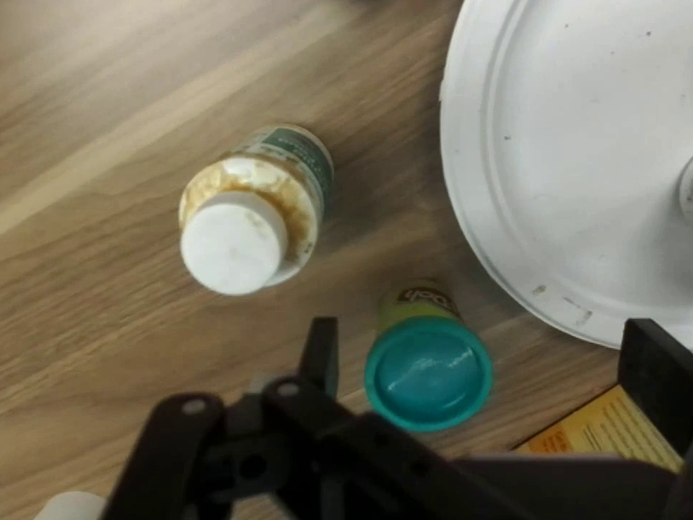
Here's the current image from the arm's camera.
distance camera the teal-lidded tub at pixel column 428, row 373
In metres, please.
It's roughly 0.208 m from the lens.

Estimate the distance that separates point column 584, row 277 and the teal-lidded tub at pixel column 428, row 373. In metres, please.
About 0.088 m.

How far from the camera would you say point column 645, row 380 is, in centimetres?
Close to 13.9 cm.

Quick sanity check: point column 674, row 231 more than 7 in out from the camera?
yes

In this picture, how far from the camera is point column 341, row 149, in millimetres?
Depth: 226 mm.

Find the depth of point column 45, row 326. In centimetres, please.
26.7 cm from the camera.

